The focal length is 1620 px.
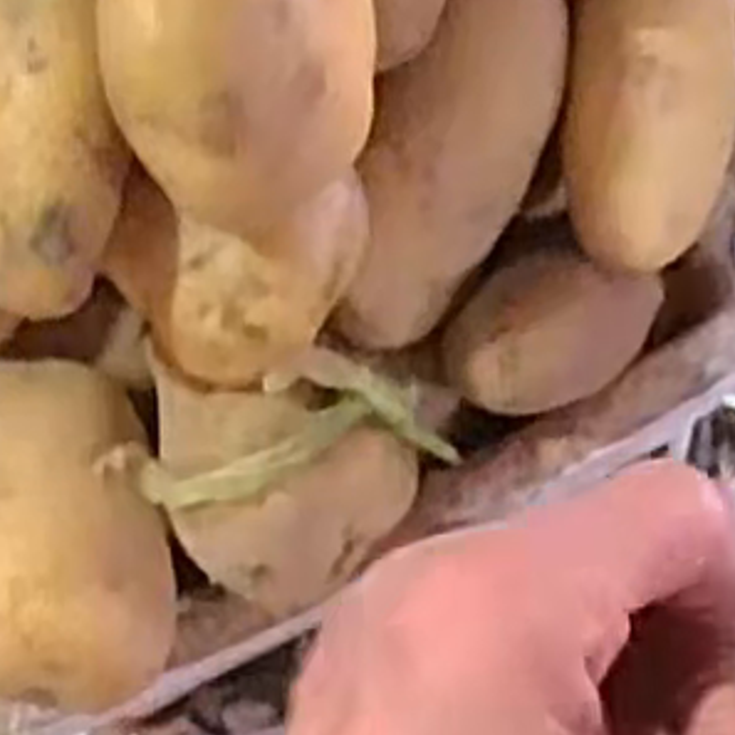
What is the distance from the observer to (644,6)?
51.2cm

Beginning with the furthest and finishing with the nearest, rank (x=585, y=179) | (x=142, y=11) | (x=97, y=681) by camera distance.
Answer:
(x=585, y=179)
(x=97, y=681)
(x=142, y=11)

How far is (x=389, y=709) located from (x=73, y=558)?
0.765ft

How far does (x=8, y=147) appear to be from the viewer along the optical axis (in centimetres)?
43.2

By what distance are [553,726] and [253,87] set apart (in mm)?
208

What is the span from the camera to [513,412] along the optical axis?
525 millimetres

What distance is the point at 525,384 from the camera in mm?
516

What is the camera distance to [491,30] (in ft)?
1.67

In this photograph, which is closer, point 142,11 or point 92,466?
point 142,11

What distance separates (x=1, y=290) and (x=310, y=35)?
0.11 metres

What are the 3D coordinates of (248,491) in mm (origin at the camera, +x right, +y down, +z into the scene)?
(-35, 36, 477)

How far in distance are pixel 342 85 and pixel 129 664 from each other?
17.7 cm

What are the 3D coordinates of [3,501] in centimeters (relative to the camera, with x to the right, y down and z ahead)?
(-10.7, 3.9, 47.6)

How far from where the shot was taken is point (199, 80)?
40.2 centimetres

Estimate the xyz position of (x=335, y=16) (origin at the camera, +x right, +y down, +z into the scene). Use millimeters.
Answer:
(-8, -92, 420)

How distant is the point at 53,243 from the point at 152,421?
100 millimetres

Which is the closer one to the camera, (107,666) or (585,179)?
(107,666)

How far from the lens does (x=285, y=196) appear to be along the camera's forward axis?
430 mm

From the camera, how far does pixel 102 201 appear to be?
440mm

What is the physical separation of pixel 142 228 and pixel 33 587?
0.353ft

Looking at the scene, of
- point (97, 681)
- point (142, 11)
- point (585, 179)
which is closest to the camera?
point (142, 11)

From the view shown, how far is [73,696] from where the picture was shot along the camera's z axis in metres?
0.47

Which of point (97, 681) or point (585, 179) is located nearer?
point (97, 681)
